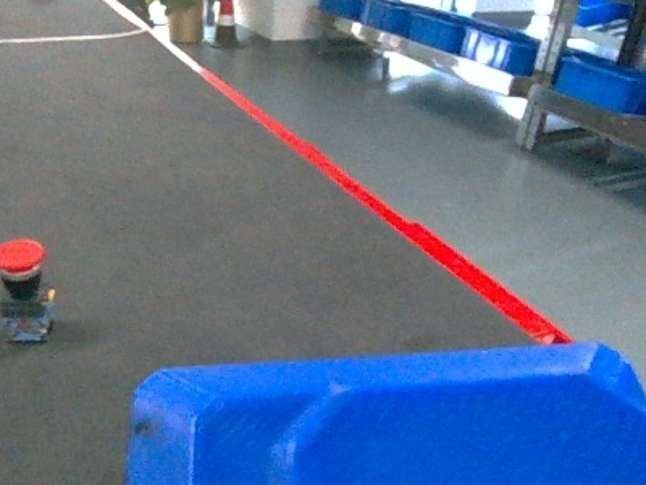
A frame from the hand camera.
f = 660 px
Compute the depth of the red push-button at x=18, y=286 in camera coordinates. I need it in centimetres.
Roughly 48.3 centimetres from the viewpoint.
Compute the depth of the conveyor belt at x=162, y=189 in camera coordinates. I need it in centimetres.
Roughly 79.7 centimetres from the viewpoint.
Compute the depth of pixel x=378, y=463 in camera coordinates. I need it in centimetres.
Roughly 5.8 centimetres from the viewpoint.
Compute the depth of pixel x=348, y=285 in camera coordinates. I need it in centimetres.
Roughly 64.4 centimetres from the viewpoint.
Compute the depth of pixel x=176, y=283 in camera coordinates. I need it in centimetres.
Roughly 61.4 centimetres from the viewpoint.
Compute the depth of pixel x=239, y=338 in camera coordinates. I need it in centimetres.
Roughly 54.8 centimetres from the viewpoint.
